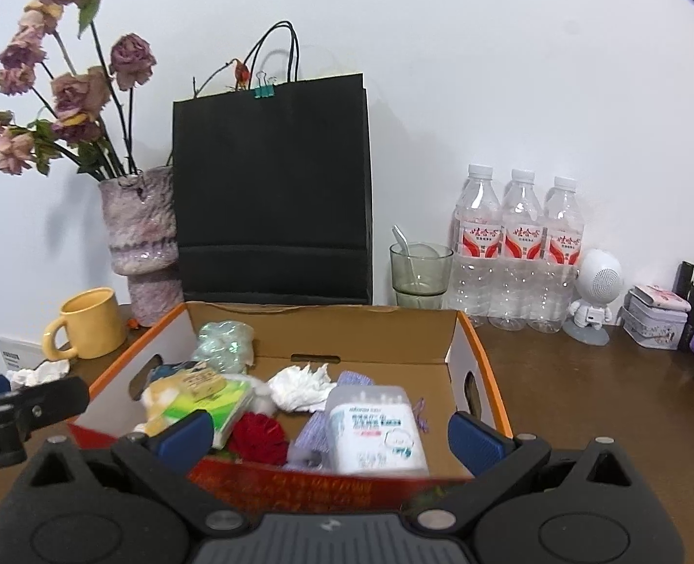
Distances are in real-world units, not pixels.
- The point at (309, 445) to the point at (576, 523), how far?
- 0.253 metres
- The point at (338, 354) to the point at (342, 64), how far?
- 0.397 metres
- The point at (534, 424) to the point at (346, 340), how far?
- 0.227 metres
- Check the photo: how much farther is the point at (534, 424) than the point at (576, 523)?
- 0.263 metres
- Camera distance of the point at (595, 224)?
- 0.465 metres
